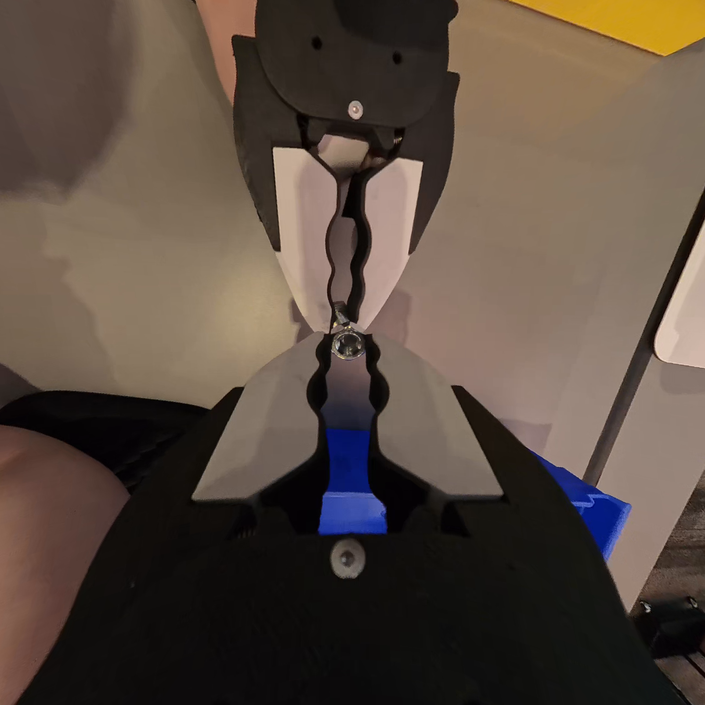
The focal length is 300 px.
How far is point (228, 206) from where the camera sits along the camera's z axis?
0.22m

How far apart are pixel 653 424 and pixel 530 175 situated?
321mm

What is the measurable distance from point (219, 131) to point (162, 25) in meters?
0.06

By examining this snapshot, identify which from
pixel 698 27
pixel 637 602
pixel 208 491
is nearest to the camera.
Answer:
pixel 208 491

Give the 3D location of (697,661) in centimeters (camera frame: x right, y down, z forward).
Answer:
(215.0, 192.7, 184.5)

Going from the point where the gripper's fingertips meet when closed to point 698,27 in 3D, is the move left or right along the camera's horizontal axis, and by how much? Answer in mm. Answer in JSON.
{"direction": "right", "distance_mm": 241}

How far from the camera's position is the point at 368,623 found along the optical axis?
4.3 centimetres

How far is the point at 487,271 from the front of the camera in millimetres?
263

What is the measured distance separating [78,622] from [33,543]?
190 mm

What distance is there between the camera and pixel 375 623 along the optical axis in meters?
0.04

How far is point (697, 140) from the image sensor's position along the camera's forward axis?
26.0 centimetres

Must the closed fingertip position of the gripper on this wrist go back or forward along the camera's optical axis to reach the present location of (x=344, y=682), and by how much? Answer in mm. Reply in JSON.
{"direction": "back", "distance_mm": 107}

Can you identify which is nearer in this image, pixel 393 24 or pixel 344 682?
pixel 344 682

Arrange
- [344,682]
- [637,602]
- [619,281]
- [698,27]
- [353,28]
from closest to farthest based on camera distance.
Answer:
[344,682] → [353,28] → [698,27] → [619,281] → [637,602]

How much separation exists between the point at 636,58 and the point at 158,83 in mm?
359

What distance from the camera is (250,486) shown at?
0.07m

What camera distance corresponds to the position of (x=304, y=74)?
108 millimetres

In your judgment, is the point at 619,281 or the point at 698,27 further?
the point at 619,281

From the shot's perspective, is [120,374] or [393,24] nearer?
[393,24]

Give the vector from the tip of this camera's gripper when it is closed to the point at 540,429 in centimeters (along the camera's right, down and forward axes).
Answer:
(20.4, 8.9, 17.3)

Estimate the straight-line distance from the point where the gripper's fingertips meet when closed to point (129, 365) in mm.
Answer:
199

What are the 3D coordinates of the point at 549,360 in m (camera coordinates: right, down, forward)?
(0.198, 0.008, 0.298)

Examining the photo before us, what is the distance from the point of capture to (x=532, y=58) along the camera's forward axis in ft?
0.73

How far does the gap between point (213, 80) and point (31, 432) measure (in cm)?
27.3

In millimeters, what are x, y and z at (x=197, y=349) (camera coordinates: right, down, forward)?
(-127, -3, 242)

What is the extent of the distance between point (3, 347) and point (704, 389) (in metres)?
0.68

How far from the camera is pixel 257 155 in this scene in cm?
11.8
